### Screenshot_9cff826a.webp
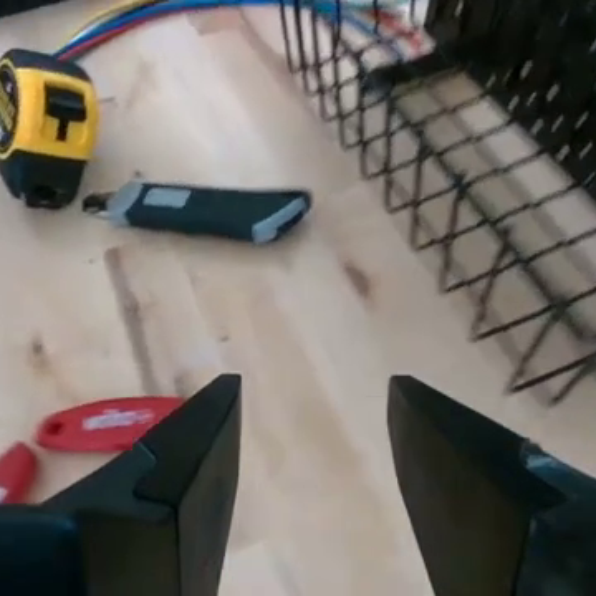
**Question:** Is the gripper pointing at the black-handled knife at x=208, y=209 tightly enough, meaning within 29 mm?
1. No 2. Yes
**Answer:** 1.

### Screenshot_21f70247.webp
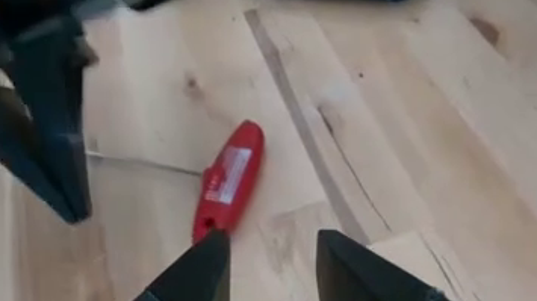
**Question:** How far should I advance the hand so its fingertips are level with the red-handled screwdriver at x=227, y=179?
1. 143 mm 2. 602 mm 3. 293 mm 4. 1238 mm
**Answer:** 1.

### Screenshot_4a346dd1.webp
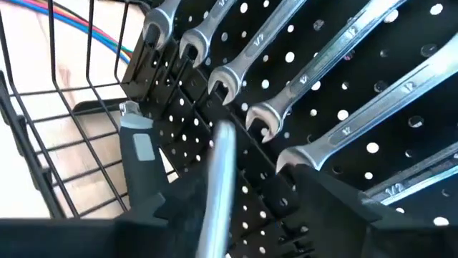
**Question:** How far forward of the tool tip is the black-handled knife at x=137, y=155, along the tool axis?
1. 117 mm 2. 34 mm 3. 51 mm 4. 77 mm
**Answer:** 4.

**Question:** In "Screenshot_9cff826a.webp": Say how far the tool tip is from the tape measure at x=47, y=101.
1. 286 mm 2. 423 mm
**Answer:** 1.

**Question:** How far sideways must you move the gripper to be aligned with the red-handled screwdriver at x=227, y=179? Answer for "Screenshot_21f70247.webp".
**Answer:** 11 mm left

